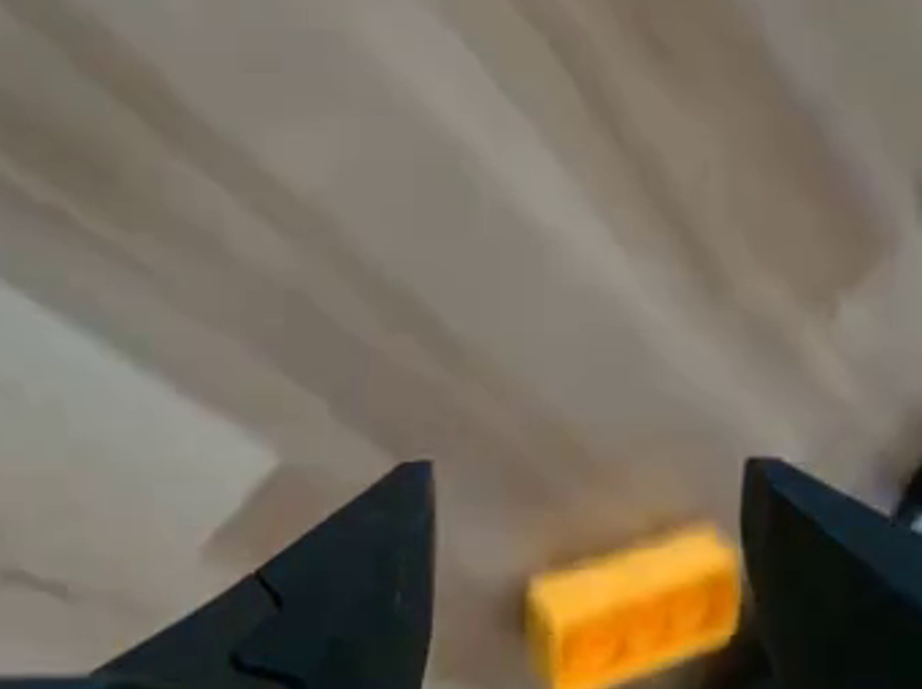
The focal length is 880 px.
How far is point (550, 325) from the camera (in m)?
0.24
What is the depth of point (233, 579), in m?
0.23
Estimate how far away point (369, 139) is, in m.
0.20
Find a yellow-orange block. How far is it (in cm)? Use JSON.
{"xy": [636, 611], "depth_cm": 26.3}
